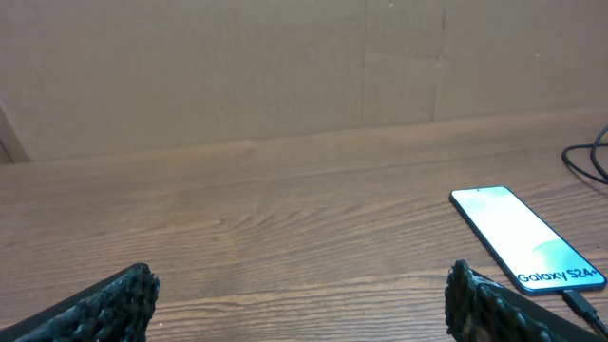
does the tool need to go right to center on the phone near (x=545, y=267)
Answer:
yes
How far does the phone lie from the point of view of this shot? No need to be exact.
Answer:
Somewhere near 0.29m.
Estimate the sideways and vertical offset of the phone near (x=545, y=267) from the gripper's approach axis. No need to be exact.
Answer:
Move the gripper 0.23m to the right and 0.13m down.
